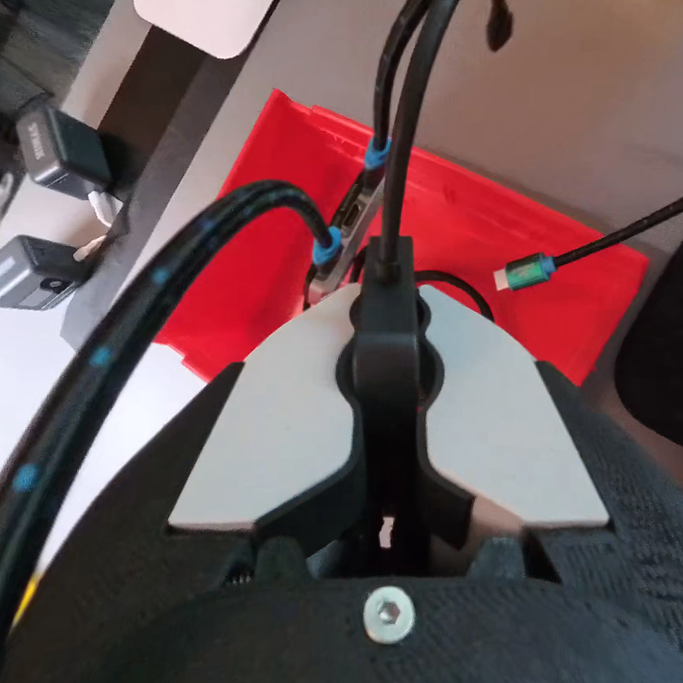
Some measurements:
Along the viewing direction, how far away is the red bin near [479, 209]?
0.295 metres.
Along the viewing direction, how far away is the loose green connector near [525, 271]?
0.260 metres.
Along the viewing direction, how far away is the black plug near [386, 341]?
0.087 metres.
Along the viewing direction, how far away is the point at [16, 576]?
0.052 metres.
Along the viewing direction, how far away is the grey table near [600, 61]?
0.319 metres.
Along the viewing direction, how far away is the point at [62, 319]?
0.521 metres.
